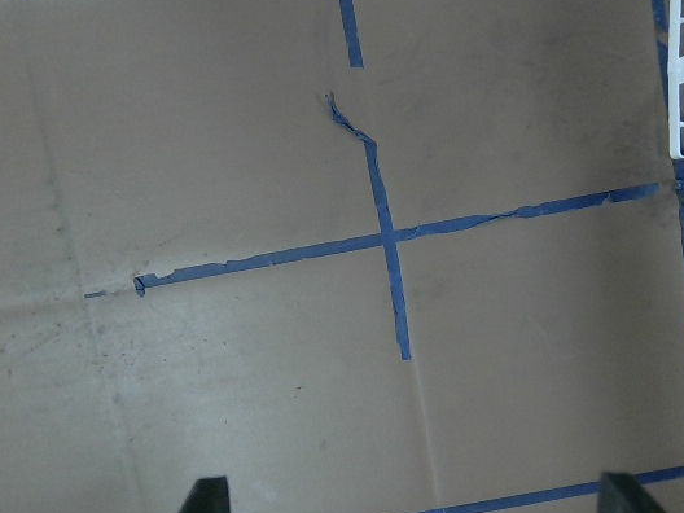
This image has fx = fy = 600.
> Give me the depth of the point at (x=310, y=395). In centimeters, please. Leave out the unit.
49.7
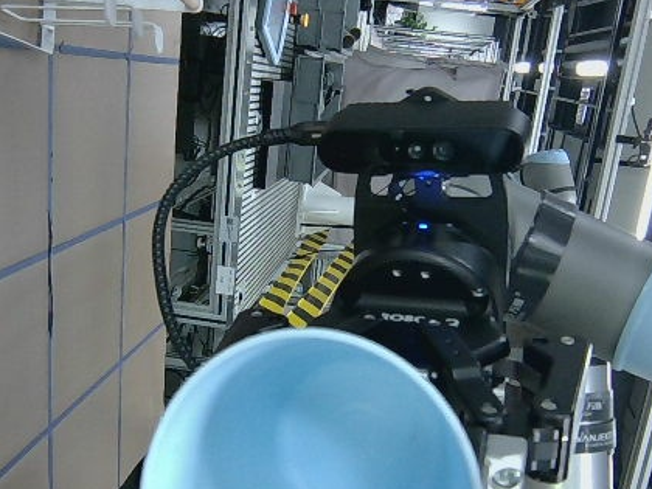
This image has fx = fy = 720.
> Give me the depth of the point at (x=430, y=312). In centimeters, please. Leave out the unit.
29.0
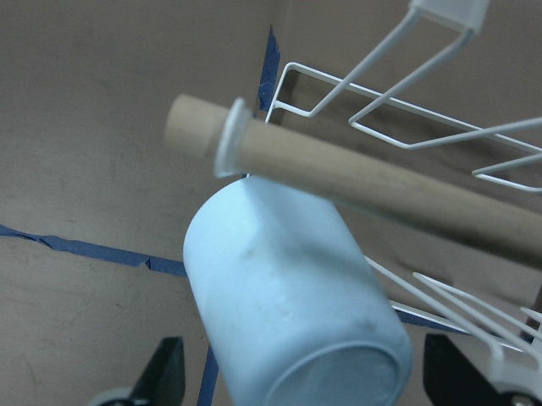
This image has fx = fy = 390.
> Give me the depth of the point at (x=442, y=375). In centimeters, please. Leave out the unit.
13.0
